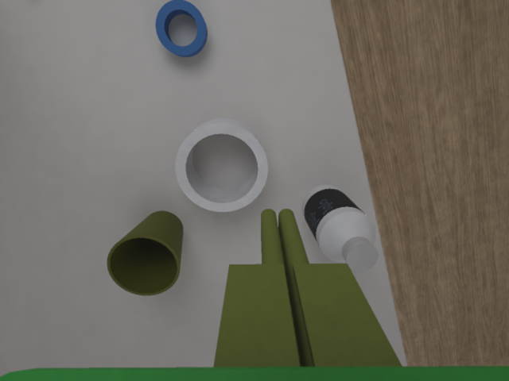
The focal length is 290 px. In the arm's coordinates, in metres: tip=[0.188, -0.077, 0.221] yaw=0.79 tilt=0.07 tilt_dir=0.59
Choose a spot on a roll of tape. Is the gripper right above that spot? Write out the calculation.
Roll of tape: at (211, 193)
Going straight down, the gripper lands at: (255, 153)
Error right in the image ≈ -0.051 m
Error up in the image ≈ -0.051 m
Image right, in the arm's axes = (cos(yaw), sin(yaw)) = (cos(0.79), sin(0.79)) = (0.704, 0.710)
Image up, in the arm's axes = (-sin(yaw), cos(yaw)) = (-0.710, 0.704)
Move = error right × image right + error up × image up = -0.051 × (0.704, 0.710) + (-0.051) × (-0.710, 0.704) = (0.000, -0.072) m
New position = tip + move = (0.188, -0.077) + (0.000, -0.072) = (0.188, -0.149) m
Distance to move = √(0.000² + (-0.072)²) = 0.072 m
Lined up (within 0.02 m)? 0.072 ≥ 0.02, so no
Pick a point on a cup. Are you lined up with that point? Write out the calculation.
Cup: at (148, 256)
Going straight down, the gripper lands at: (255, 153)
Error right in the image ≈ -0.132 m
Error up in the image ≈ -0.130 m
Image right, in the arm's axes = (cos(yaw), sin(yaw)) = (cos(0.79), sin(0.79)) = (0.704, 0.710)
Image up, in the arm's axes = (-sin(yaw), cos(yaw)) = (-0.710, 0.704)
Move = error right × image right + error up × image up = -0.132 × (0.704, 0.710) + (-0.130) × (-0.710, 0.704) = (-0.001, -0.185) m
New position = tip + move = (0.188, -0.077) + (-0.001, -0.185) = (0.187, -0.262) m
Distance to move = √((-0.001)² + (-0.185)²) = 0.185 m
Lined up (within 0.02 m)? 0.185 ≥ 0.02, so no
